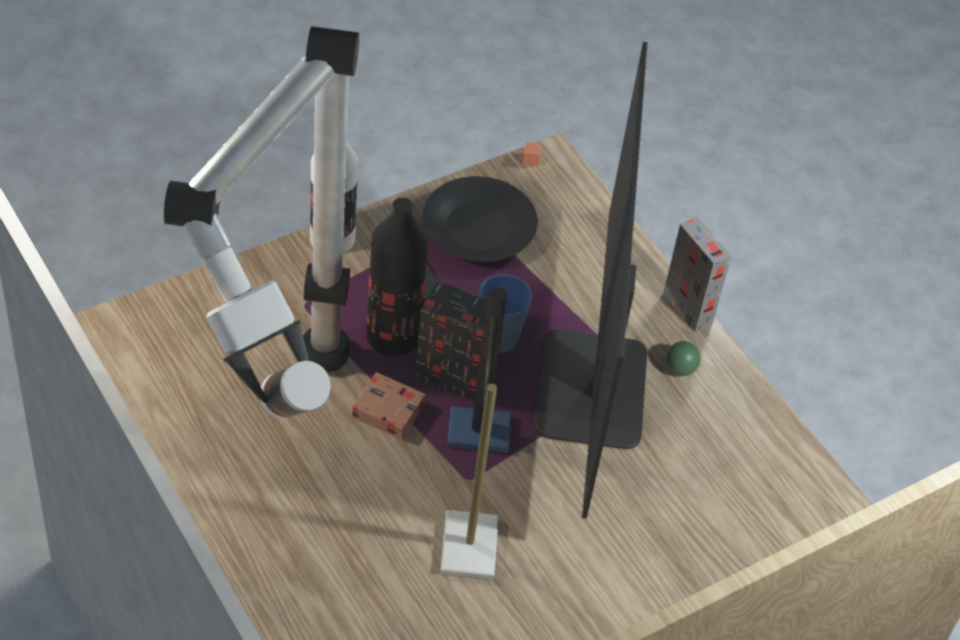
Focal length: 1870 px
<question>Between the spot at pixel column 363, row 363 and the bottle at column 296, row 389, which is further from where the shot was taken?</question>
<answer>spot at pixel column 363, row 363</answer>
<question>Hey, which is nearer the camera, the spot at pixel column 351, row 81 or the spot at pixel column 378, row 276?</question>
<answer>spot at pixel column 378, row 276</answer>
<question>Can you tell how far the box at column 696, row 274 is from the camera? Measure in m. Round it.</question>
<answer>3.0</answer>
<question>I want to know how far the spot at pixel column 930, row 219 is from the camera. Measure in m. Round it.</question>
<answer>4.3</answer>
